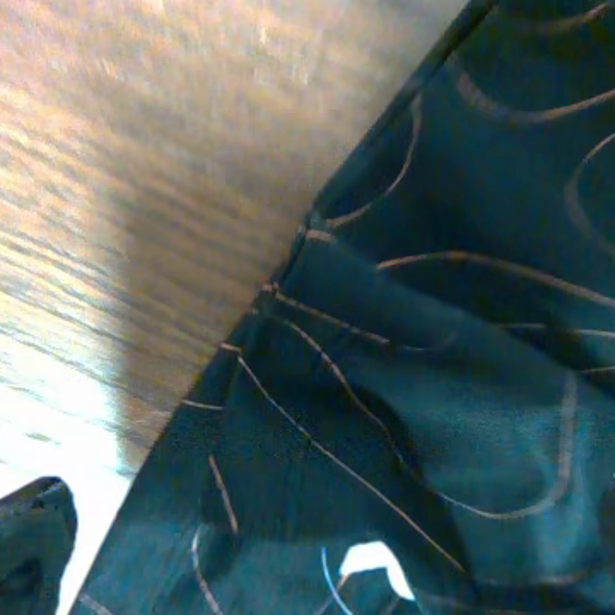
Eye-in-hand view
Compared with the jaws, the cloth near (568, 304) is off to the right.
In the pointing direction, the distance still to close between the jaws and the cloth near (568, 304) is 5.5 cm.
